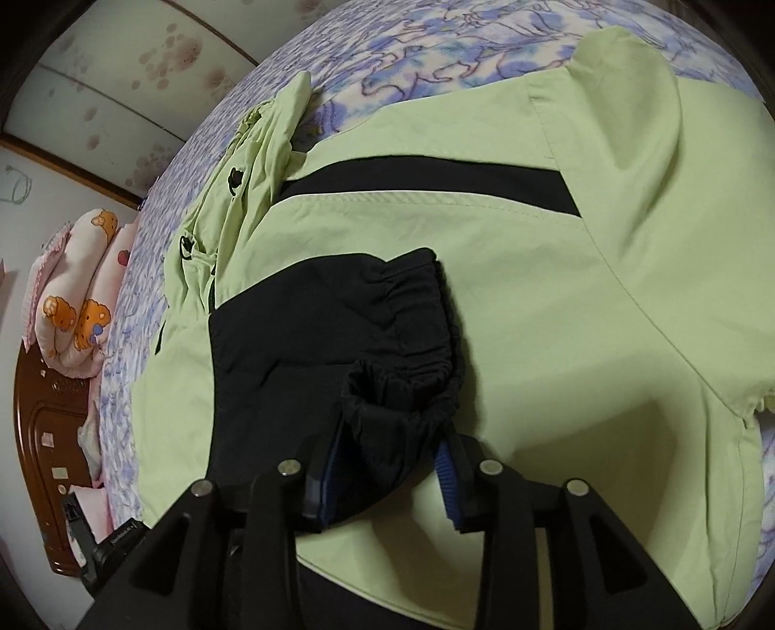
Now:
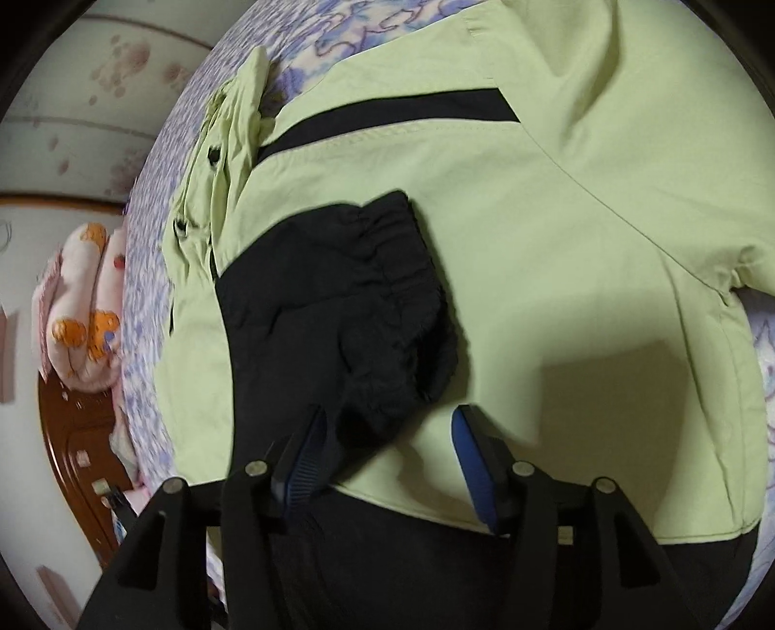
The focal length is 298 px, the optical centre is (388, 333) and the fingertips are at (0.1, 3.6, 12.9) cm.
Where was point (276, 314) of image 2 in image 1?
[272, 368]
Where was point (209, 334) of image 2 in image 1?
[196, 368]
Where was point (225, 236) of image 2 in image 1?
[230, 271]
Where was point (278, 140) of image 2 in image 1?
[306, 179]
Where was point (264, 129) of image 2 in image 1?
[293, 163]
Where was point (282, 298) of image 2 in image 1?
[282, 351]
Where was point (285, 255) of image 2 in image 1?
[294, 304]
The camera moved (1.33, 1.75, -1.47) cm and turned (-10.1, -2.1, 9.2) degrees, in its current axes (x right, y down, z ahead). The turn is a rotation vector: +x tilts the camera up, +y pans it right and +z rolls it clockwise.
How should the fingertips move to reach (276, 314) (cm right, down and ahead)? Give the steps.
Same point in image 1: (272, 368)
Lens distortion: too large to triangulate
Depth by eye ≈ 17.9 cm
Right of the camera ≈ -7.1 cm
Down from the camera ≈ -1.2 cm
Offset = (right, down, depth) − fingertips = (-7.1, -1.2, 17.9) − (0.1, 3.6, 12.9) = (-7.2, -4.8, 5.0) cm
If I closed now, would that point be between the fingertips? no
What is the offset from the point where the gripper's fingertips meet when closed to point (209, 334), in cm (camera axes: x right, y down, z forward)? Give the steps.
Same point in image 1: (196, 368)
Lens distortion: too large to triangulate
Depth by eye ≈ 24.6 cm
Right of the camera ≈ -17.0 cm
Down from the camera ≈ 0.1 cm
Offset = (right, down, depth) − fingertips = (-17.0, 0.1, 24.6) − (0.1, 3.6, 12.9) = (-17.1, -3.5, 11.7) cm
If I closed now, would that point be between the fingertips? no
